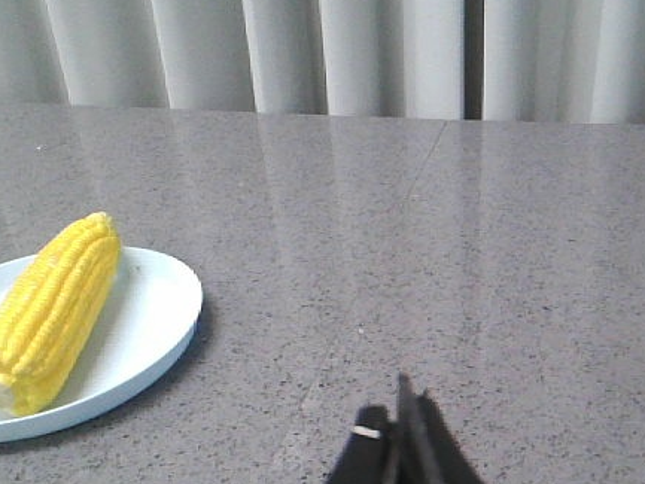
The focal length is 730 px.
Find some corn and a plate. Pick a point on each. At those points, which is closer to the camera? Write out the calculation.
Corn: pixel (26, 350), depth ≈ 37.5 cm
Plate: pixel (145, 326), depth ≈ 45.5 cm
Depths: 37.5 < 45.5
Closer to the camera: corn
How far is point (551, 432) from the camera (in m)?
0.366
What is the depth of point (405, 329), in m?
0.449
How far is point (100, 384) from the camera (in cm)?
40.7
